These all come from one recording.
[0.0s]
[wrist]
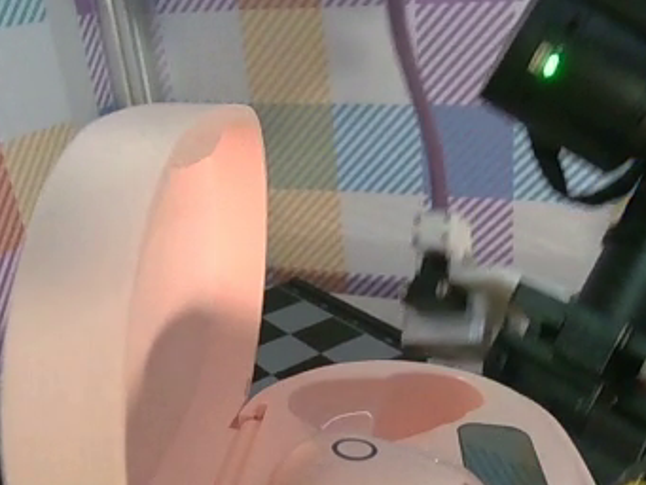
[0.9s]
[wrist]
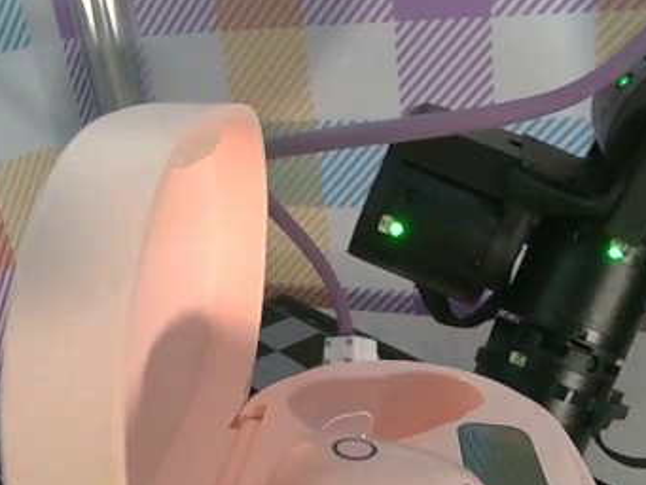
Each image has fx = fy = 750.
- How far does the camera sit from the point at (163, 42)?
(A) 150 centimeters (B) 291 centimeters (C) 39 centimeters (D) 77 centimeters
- D
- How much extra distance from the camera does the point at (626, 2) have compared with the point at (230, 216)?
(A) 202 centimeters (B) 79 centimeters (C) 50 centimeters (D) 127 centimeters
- C
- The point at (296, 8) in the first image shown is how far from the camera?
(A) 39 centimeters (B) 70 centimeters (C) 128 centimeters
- B
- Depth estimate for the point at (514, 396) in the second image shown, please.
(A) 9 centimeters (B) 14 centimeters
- A
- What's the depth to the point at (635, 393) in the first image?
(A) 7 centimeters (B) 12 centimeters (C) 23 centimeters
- C
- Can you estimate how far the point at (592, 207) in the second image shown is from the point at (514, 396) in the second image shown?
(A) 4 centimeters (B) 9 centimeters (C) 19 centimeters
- C
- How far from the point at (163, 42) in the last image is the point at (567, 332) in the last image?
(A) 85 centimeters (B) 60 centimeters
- B
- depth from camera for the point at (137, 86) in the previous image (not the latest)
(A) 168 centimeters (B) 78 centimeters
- B
